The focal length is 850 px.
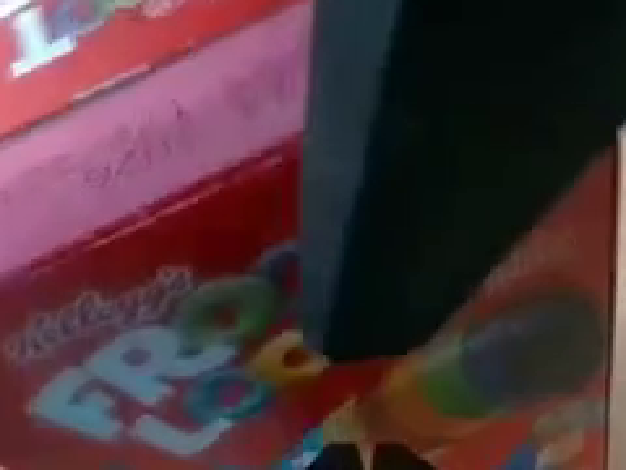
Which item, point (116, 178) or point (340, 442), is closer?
point (116, 178)

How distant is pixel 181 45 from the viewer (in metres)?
0.077

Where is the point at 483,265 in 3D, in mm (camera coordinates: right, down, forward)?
(13, 3, 67)

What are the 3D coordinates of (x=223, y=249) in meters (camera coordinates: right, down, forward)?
(-0.008, 0.001, 0.075)

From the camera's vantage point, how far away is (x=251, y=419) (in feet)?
0.310

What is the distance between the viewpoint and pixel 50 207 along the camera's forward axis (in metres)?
0.072

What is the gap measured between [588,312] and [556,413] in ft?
0.078

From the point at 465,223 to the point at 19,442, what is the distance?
0.052 meters

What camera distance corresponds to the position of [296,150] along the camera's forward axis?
69 mm

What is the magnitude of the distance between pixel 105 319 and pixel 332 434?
0.120ft

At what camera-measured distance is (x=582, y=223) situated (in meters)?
0.091

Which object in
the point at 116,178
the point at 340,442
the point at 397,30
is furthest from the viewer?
the point at 340,442

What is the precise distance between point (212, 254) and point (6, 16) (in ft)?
0.113

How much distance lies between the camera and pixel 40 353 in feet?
0.253

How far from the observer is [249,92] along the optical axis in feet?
0.234

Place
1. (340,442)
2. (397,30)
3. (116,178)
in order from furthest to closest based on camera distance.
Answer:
(340,442)
(116,178)
(397,30)

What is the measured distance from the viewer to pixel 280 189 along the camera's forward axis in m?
0.071

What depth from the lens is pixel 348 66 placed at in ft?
0.174

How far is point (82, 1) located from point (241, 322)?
35mm

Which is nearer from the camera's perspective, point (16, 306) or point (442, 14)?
point (442, 14)

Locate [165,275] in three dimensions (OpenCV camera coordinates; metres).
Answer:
(-0.013, 0.004, 0.075)
